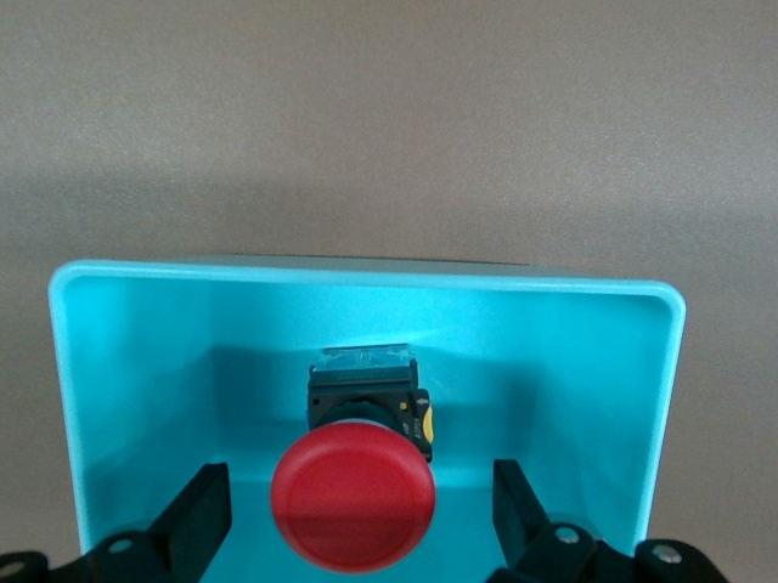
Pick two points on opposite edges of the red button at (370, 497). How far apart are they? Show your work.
True span: about 3.7 cm
Opposite edges: (271, 497), (434, 497)
Span in the image = 434 - 271 = 163 px
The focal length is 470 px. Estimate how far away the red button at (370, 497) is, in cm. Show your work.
Distance from the camera = focal length * true span / span in the image = 470 * 3.7 / 163 = 10.7 cm
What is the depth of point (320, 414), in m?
0.138
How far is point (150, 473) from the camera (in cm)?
14.1
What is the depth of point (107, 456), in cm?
12.1
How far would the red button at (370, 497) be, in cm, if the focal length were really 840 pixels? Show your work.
Distance from the camera = focal length * true span / span in the image = 840 * 3.7 / 163 = 19.1 cm
